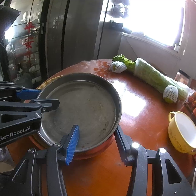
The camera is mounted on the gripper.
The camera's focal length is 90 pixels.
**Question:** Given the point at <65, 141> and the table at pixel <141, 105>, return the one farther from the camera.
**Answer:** table at pixel <141, 105>

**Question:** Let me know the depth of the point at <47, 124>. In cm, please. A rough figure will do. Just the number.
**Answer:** 13

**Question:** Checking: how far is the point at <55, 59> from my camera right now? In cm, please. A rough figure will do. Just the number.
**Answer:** 117

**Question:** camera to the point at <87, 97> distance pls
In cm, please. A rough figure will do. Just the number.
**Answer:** 16

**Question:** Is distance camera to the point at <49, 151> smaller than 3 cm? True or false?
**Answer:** False

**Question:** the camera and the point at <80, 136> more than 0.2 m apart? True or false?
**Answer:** False

